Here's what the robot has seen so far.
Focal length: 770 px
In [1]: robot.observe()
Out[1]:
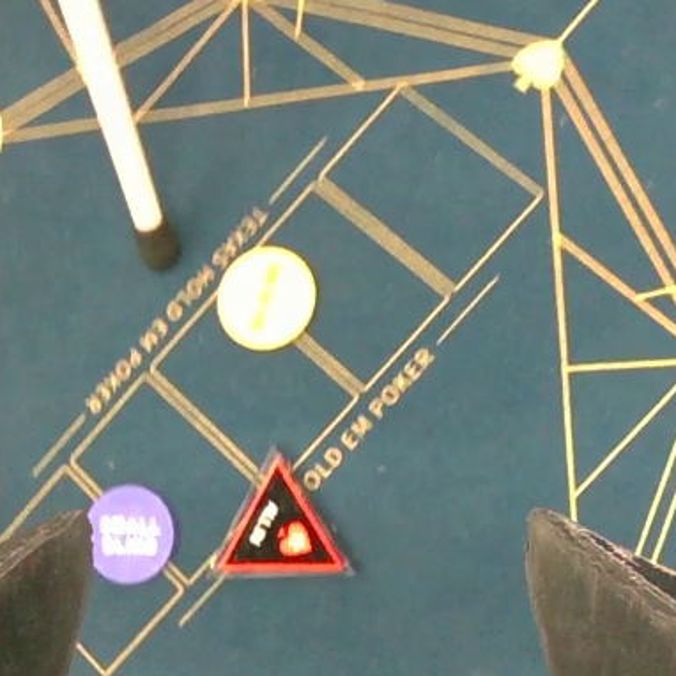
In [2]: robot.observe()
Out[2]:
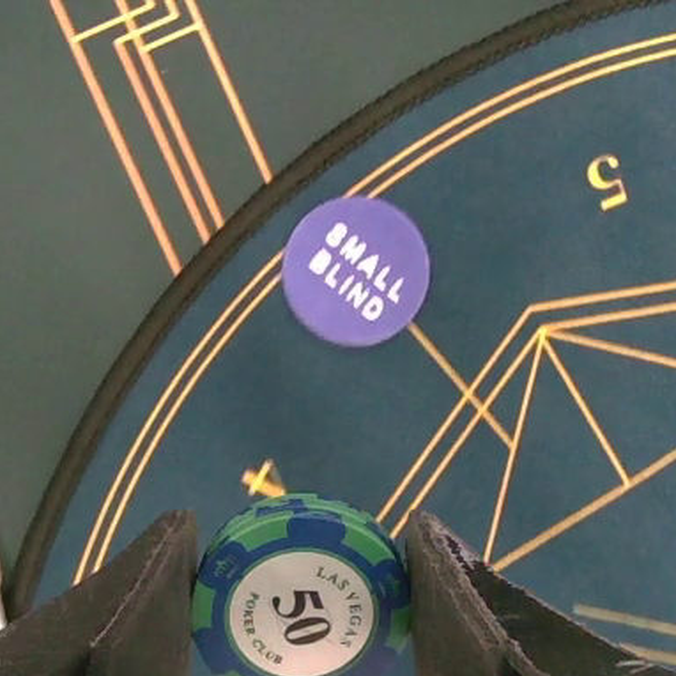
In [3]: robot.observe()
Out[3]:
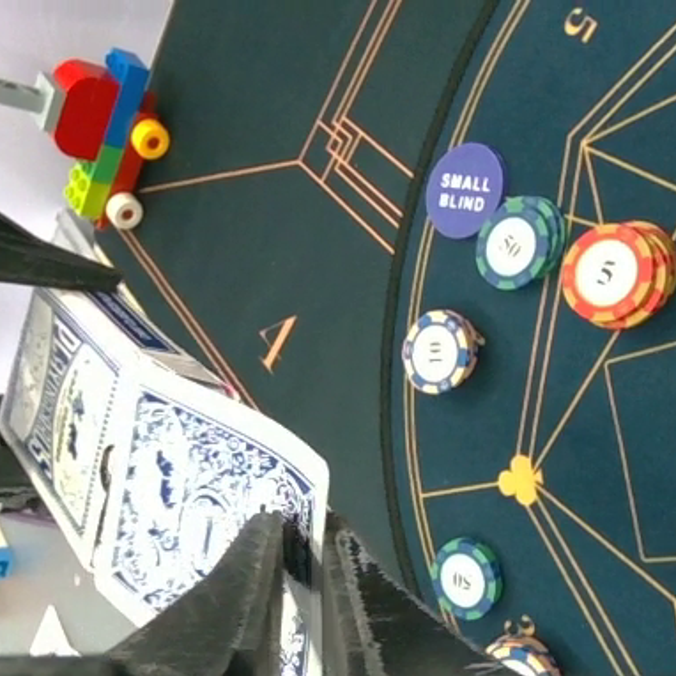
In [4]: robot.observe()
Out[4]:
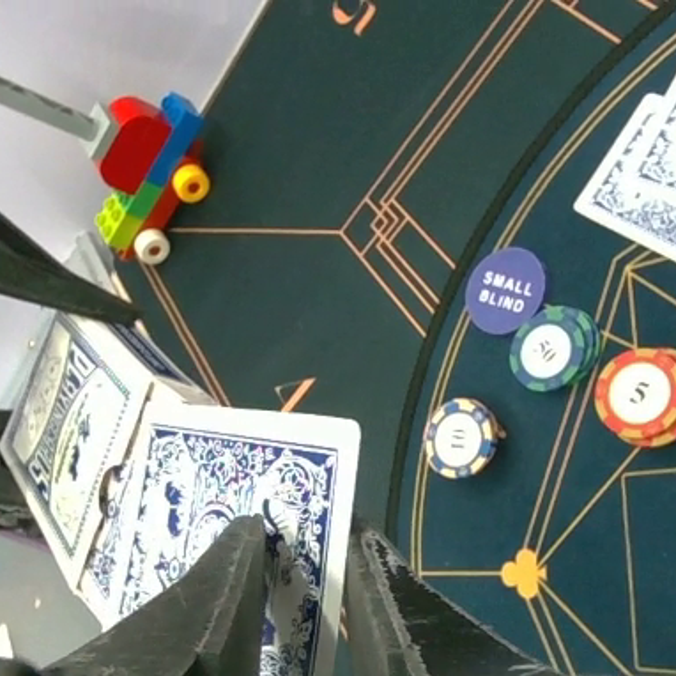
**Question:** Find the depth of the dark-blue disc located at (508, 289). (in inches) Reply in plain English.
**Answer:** In camera coordinates, the dark-blue disc located at (508, 289) has a depth of 16.1 inches.

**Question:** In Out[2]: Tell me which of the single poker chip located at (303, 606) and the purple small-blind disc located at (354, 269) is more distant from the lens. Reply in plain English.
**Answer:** Out of the single poker chip located at (303, 606) and the purple small-blind disc located at (354, 269), the one further from the camera is the purple small-blind disc.

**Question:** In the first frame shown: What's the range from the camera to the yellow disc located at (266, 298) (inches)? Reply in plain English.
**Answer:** From where the picture was taken, the yellow disc located at (266, 298) is about 14.7 inches away.

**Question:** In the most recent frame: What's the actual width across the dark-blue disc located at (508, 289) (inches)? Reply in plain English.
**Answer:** A gripper closing on the dark-blue disc located at (508, 289) needs an opening of about 1.9 inches.

